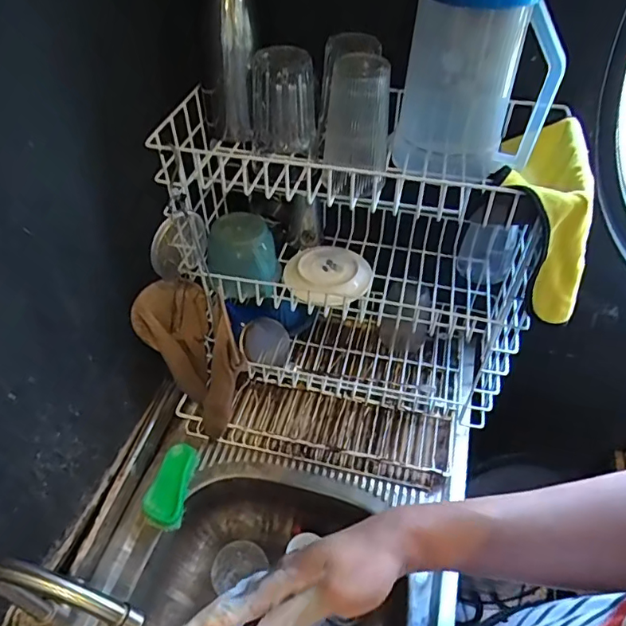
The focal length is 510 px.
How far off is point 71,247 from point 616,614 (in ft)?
1.797

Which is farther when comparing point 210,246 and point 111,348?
point 210,246

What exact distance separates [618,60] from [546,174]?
154 millimetres

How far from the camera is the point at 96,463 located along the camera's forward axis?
68.9 centimetres

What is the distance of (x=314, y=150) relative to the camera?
2.149ft

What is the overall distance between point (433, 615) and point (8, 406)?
0.566m

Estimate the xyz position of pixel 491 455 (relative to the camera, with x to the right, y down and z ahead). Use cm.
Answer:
(38.0, 30.3, 109.6)

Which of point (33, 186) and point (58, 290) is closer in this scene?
point (33, 186)

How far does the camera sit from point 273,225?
0.805m

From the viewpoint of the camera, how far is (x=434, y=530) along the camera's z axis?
39.2cm

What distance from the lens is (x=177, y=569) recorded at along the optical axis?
806 millimetres

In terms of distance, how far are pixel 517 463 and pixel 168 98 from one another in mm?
968

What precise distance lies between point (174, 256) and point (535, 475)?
0.879 meters

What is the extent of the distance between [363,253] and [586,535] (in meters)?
0.570

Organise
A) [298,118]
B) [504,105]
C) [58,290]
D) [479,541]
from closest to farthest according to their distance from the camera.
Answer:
[479,541] < [58,290] < [298,118] < [504,105]

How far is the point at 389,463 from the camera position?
0.779 metres

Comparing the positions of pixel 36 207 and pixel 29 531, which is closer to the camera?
pixel 36 207

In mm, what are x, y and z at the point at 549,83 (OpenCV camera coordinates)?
(270, -262, 586)

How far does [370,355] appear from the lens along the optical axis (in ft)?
3.022

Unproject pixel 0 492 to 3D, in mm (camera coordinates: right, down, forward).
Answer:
(-319, 183, 524)

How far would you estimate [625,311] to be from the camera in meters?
0.879

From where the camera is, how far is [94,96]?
0.615 meters

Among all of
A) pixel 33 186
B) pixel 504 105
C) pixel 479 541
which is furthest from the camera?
pixel 504 105
